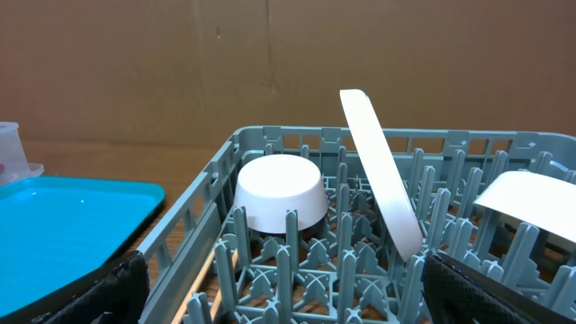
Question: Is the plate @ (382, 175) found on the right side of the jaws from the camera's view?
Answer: yes

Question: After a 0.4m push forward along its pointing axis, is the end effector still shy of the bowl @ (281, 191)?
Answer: no

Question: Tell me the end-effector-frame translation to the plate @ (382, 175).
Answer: right 0.073m, down 0.031m, forward 0.126m

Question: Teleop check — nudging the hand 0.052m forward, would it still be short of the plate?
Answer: yes

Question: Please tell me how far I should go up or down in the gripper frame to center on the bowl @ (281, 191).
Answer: down 0.090m

